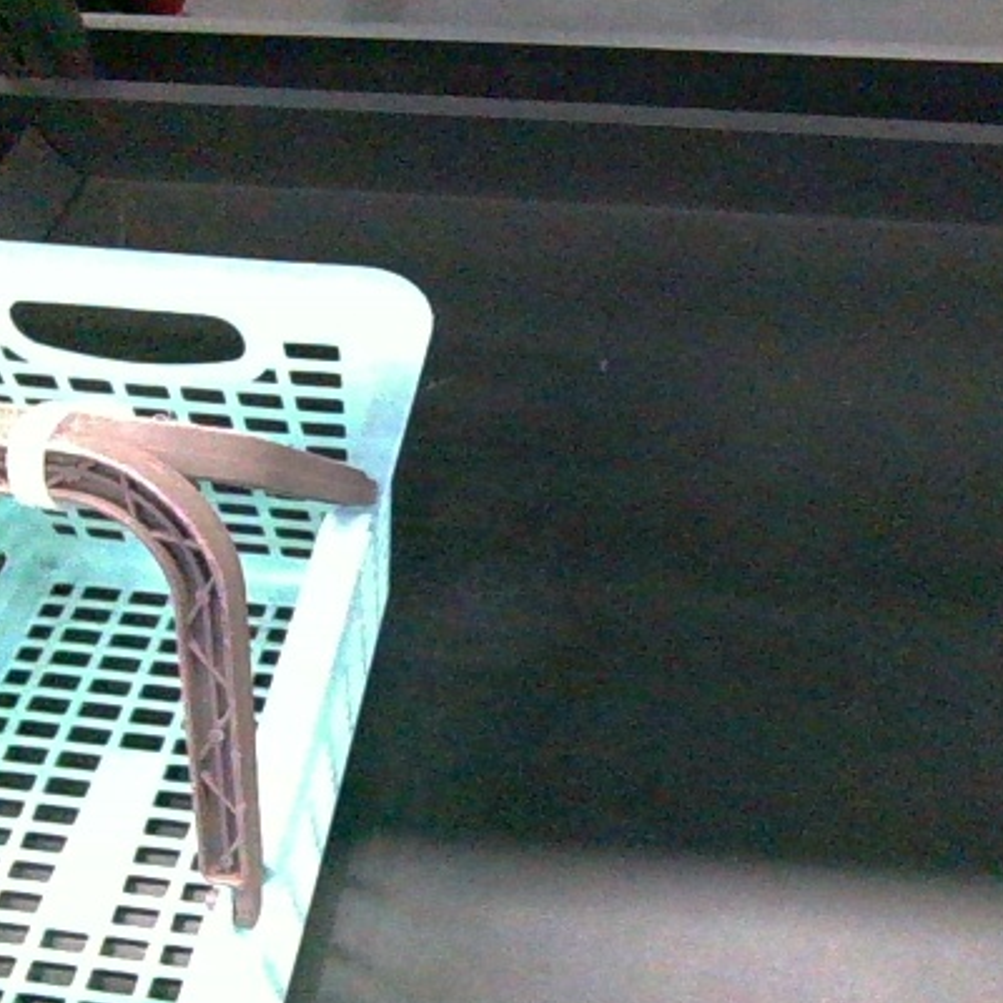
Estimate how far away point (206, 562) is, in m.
0.219
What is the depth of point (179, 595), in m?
0.221
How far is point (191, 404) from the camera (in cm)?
48.1
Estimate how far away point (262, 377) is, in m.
0.458
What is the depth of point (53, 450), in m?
0.211
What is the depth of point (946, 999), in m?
0.439
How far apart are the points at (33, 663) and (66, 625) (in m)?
0.030
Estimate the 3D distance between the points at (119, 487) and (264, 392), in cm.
26.3
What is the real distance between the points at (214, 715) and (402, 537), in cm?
28.3
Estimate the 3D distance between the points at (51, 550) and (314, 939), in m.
0.292
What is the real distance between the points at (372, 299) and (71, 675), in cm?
27.5
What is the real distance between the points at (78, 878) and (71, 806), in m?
0.042
